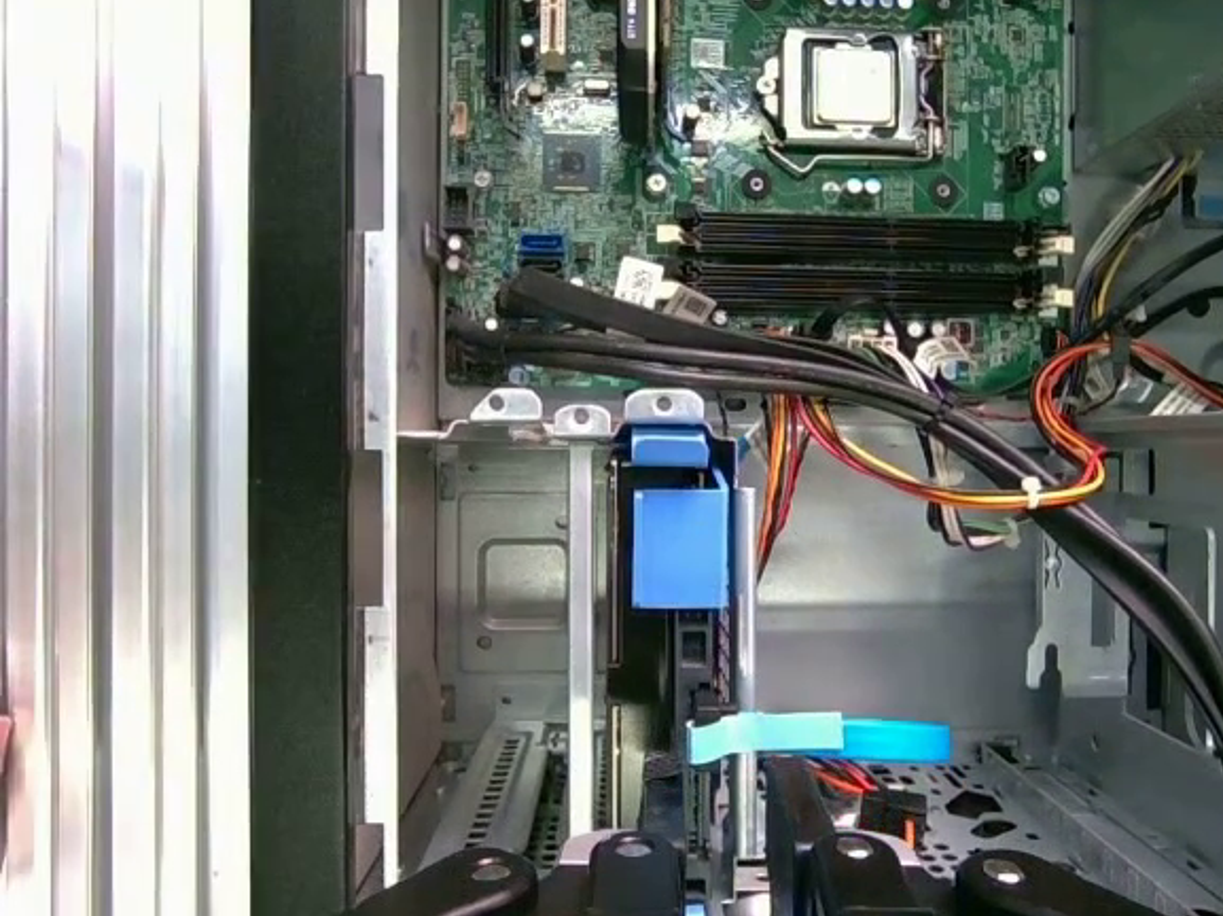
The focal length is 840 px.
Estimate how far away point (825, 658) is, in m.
0.344
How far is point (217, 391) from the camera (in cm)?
32.8
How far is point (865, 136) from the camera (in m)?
0.324
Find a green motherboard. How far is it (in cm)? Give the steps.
Location: (539, 162)
Edges: (446, 130), (1065, 130)
Size in the image = 1065 - 446 = 619 px
Actual size ≈ 24.5 cm
Depth = focal length * actual size / size in the image = 840 * 24.5 / 619 = 33.2 cm
